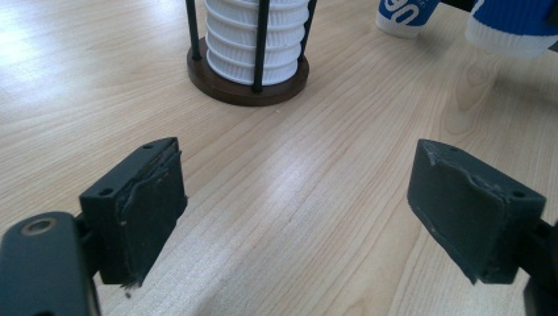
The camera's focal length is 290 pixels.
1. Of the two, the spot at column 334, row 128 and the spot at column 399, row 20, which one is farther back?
The spot at column 399, row 20
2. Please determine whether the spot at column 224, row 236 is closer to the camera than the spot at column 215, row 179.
Yes
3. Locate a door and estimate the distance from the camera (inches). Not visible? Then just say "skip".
skip
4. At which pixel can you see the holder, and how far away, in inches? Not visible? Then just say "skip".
column 223, row 86, 8.8 in
